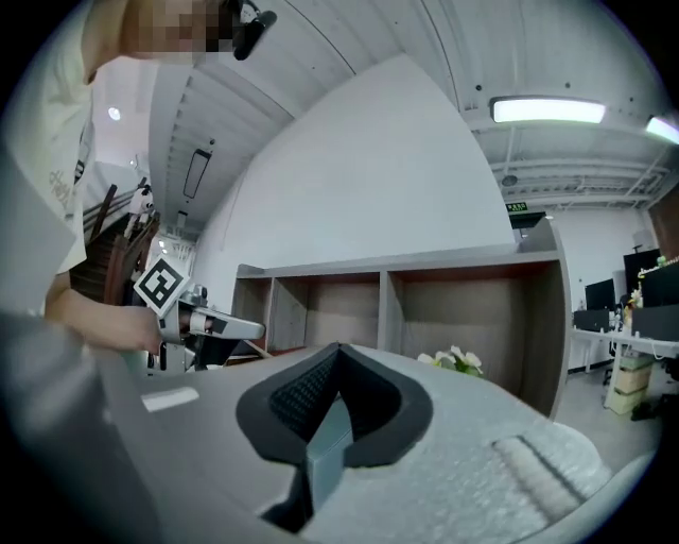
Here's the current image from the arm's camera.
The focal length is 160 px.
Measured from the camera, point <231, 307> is 566 millimeters away.
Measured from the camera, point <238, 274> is 592 millimeters away.
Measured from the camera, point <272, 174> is 1015 millimeters away.
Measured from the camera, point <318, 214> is 580 millimeters away.
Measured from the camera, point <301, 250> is 590 millimeters away.
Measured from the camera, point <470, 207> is 289 millimeters away.
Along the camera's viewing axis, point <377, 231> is 419 millimeters out.
